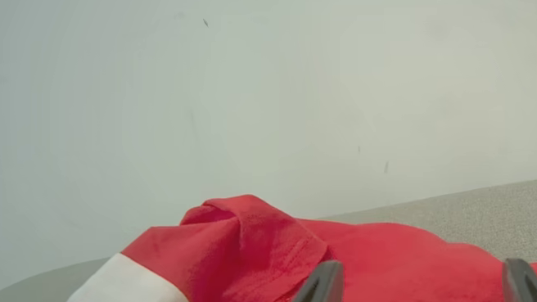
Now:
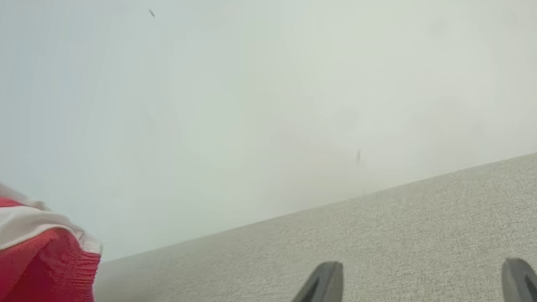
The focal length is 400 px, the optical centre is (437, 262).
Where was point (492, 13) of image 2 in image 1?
[524, 43]
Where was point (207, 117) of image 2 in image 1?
[248, 122]
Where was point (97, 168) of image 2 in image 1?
[140, 161]
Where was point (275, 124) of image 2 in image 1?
[311, 133]
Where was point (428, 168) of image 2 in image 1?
[452, 183]
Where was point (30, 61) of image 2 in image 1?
[88, 58]
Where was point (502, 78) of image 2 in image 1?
[528, 104]
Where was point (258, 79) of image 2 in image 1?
[299, 90]
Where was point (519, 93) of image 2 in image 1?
out of view
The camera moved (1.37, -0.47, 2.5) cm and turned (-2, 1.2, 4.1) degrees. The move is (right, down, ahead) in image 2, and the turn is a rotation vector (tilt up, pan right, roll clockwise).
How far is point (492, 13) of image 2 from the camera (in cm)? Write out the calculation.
In image 1: (524, 43)
Lens distortion: small
Corrected for the turn = (524, 43) rotated by (2, -1.2, -4.1) degrees = (500, 20)
Parallax in x = 500 − 492 = 8 px, too small to triangulate
Depth by eye ≈ 50.0 cm
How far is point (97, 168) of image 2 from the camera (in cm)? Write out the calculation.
In image 1: (140, 161)
Lens distortion: too large to triangulate
Depth by eye ≈ 59.5 cm
